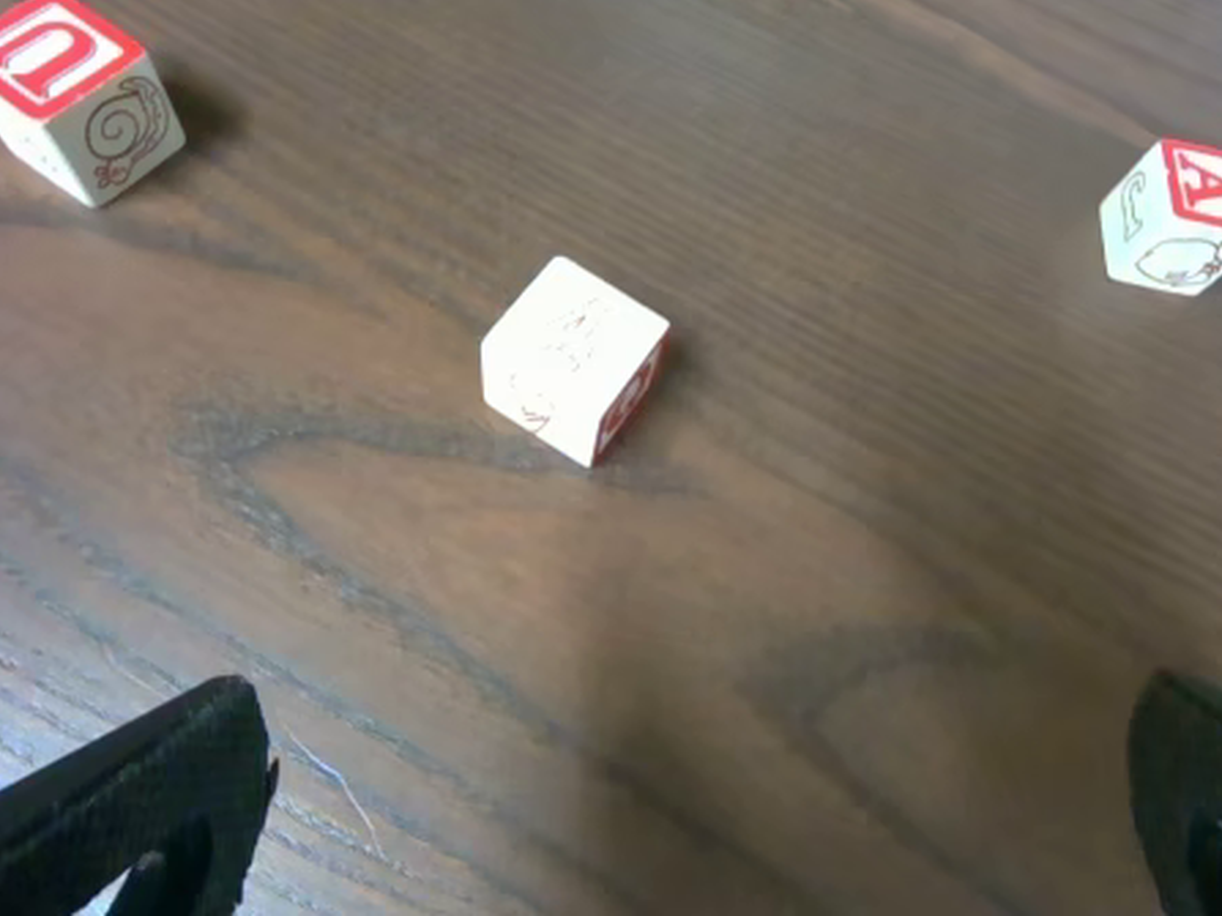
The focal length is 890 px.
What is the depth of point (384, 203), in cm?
23.0
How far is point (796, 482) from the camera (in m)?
0.216
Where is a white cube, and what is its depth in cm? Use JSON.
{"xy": [50, 66], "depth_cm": 19.5}
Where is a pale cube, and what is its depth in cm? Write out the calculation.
Pixel: (1187, 214)
Opposite edges: (1173, 290), (1199, 147)
Span in the image = sqrt((1199 - 1173)**2 + (290 - 147)**2) = 145 px
Physical span ~ 4.1 cm
Depth = focal length * physical span / span in the image = 890 * 4.1 / 145 = 25.2 cm
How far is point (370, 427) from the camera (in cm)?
20.3
